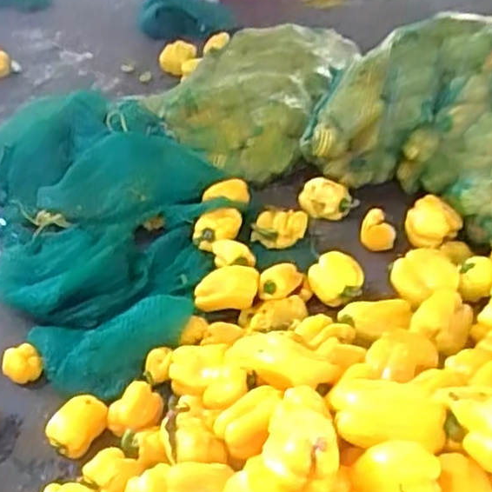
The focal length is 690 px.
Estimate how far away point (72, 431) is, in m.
0.990
